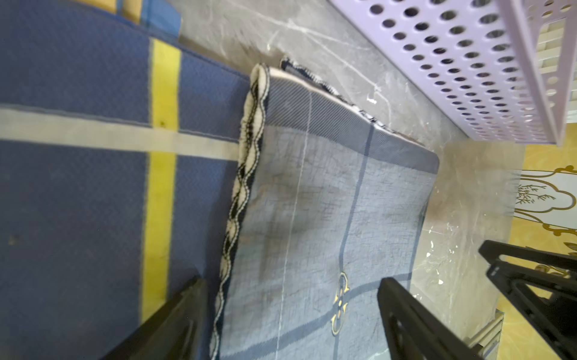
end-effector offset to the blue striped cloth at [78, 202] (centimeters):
left 7.3, up 4.9, back 0.5
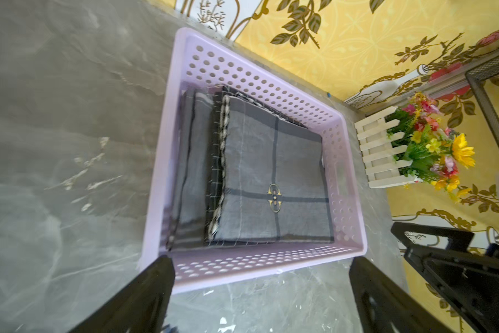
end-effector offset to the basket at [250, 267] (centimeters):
left 0.9, down 9.7, forward 6.7
